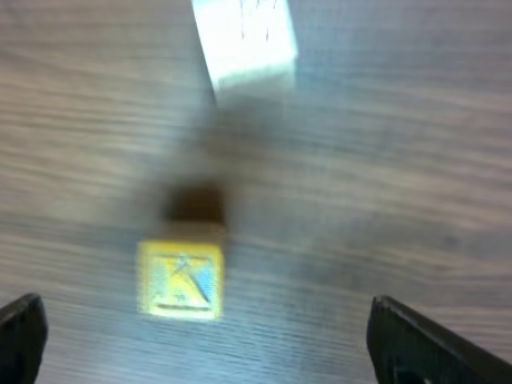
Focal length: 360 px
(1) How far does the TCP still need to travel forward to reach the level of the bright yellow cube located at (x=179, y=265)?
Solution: about 3.6 centimetres
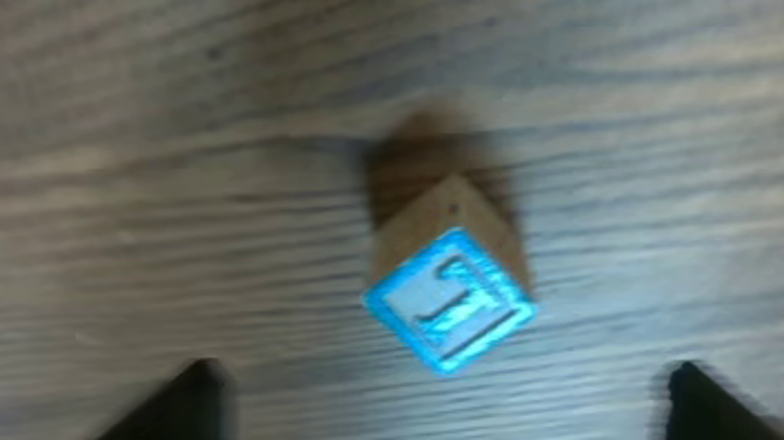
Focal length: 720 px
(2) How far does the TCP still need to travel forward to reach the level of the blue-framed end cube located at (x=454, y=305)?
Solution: about 6.0 centimetres
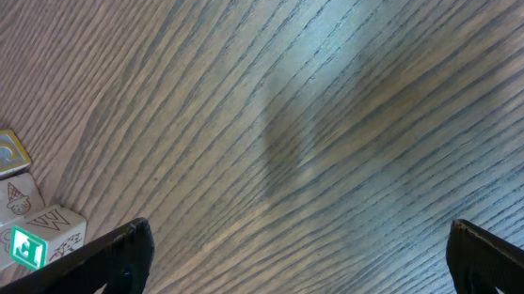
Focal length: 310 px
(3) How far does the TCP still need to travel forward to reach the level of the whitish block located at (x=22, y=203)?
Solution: about 10.7 centimetres
